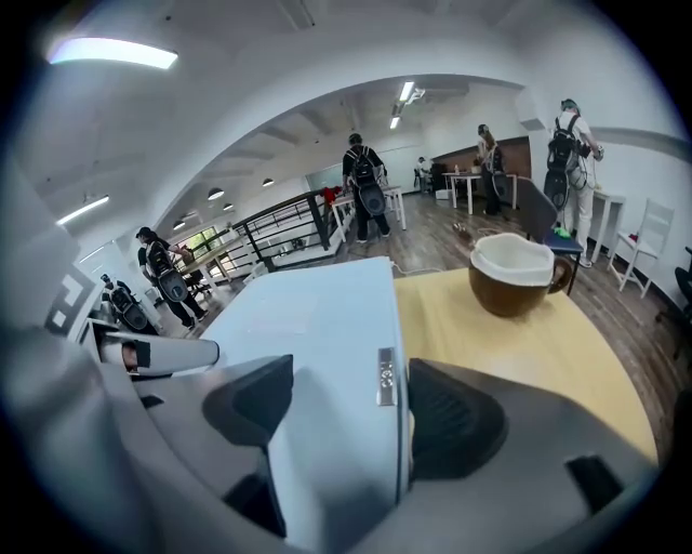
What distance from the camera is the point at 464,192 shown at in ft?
10.942

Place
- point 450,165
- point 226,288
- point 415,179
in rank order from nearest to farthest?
point 226,288, point 450,165, point 415,179

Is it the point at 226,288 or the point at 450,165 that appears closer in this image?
the point at 226,288

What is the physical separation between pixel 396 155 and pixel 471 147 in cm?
243.6

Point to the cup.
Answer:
(516, 275)

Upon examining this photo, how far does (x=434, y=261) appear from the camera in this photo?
1602 millimetres

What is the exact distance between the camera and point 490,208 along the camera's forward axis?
7.340ft

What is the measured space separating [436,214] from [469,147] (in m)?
2.223

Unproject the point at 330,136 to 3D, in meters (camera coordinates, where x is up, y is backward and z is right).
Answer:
(4.532, -4.272, -0.597)

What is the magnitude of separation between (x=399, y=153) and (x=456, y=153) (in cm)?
183.9

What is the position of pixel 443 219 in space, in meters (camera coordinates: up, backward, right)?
(1.059, -2.621, 1.724)

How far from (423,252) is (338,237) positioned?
152.7 cm

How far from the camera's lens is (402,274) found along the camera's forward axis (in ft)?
5.150

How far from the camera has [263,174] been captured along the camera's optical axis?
4.914 meters

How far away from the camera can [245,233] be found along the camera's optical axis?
7.657ft

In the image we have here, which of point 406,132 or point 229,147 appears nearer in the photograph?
point 229,147

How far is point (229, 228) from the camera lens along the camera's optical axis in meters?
2.094

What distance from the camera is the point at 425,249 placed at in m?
1.879
